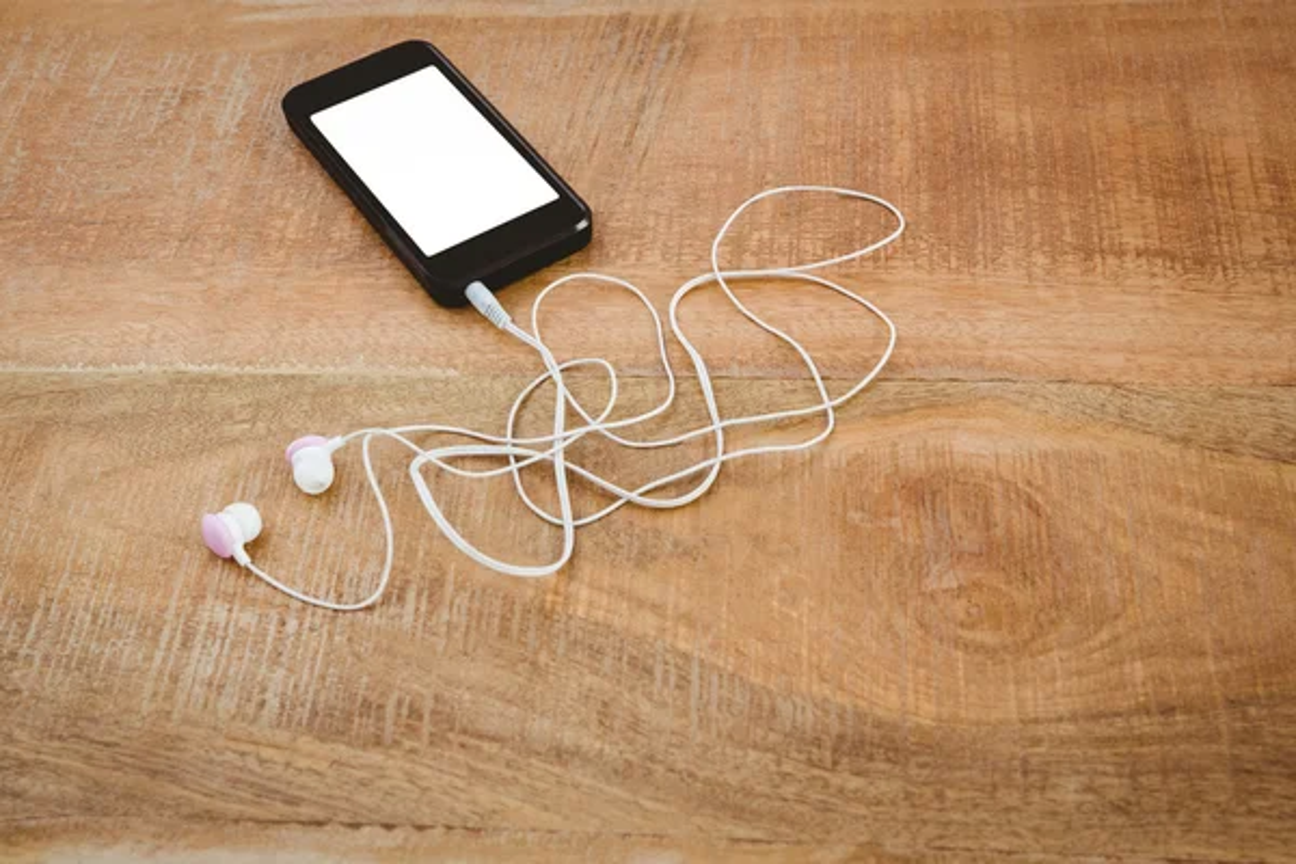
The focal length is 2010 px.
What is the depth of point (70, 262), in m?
0.746
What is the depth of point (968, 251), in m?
0.730
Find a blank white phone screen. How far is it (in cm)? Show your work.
Location: (433, 160)
Edge pixels: (338, 104), (528, 212)
Size in pixels = √((528 - 338)² + (212 - 104)²) = 219 px
Real size ≈ 8.1 cm
Distance = focal length × real size / size in pixels = 2010 × 8.1 / 219 = 74.3 cm
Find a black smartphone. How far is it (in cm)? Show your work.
Location: (437, 171)
Edge pixels: (320, 76), (551, 262)
Size in pixels = √((551 - 320)² + (262 - 76)²) = 297 px
Real size ≈ 11.0 cm
Distance = focal length × real size / size in pixels = 2010 × 11.0 / 297 = 74.4 cm
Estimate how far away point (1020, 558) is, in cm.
66.2
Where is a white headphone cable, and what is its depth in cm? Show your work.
Location: (603, 426)
Edge pixels: (266, 582), (901, 232)
Size in pixels = √((901 - 266)² + (582 - 232)²) = 725 px
Real size ≈ 24.9 cm
Distance = focal length × real size / size in pixels = 2010 × 24.9 / 725 = 69.0 cm
